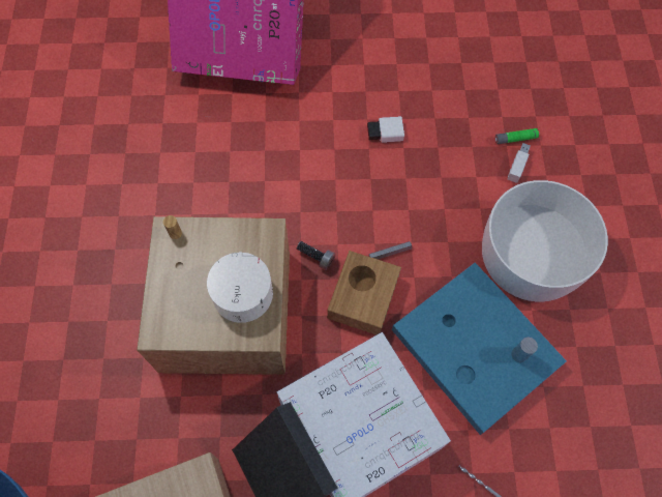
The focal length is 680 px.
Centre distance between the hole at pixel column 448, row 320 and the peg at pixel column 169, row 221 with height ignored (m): 0.25
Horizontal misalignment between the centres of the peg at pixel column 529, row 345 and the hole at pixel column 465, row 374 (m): 0.05
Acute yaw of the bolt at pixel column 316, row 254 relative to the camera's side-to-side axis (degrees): 30
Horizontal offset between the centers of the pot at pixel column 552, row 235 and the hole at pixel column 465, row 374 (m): 0.15
